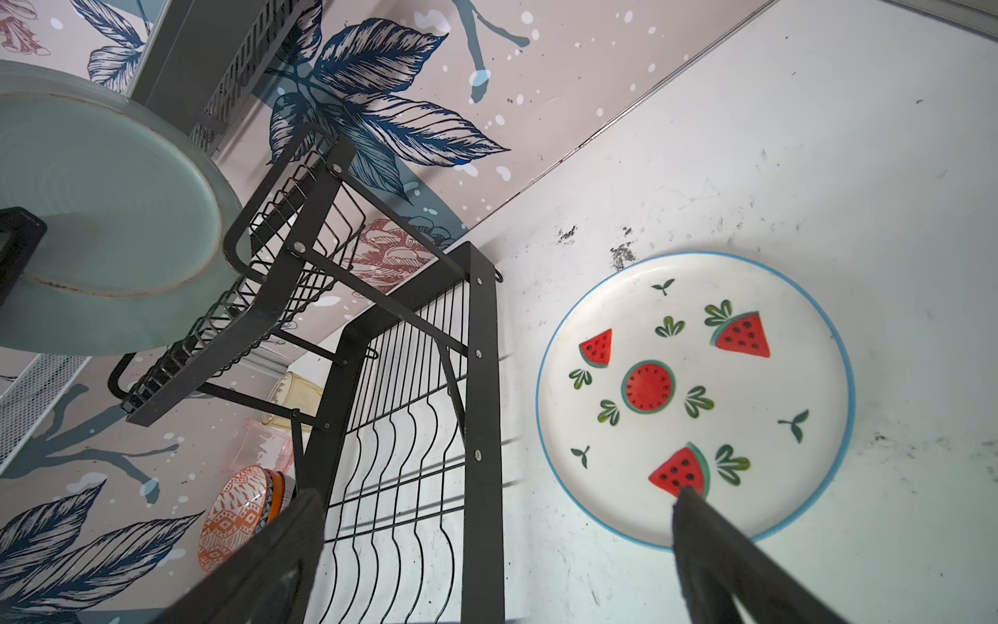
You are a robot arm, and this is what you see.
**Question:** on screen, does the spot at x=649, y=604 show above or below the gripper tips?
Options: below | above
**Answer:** below

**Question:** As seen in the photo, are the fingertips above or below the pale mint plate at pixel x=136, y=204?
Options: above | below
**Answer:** below

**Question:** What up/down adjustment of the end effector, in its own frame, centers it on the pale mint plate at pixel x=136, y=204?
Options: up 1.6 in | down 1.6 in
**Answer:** up 1.6 in

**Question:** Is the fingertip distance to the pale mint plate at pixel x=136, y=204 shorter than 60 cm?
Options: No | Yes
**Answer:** Yes

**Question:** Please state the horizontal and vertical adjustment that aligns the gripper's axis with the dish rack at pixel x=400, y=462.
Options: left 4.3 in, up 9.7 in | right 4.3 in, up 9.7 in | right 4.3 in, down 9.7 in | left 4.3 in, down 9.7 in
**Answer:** left 4.3 in, down 9.7 in

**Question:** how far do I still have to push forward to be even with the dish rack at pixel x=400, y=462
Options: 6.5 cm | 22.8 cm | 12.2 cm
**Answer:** 22.8 cm

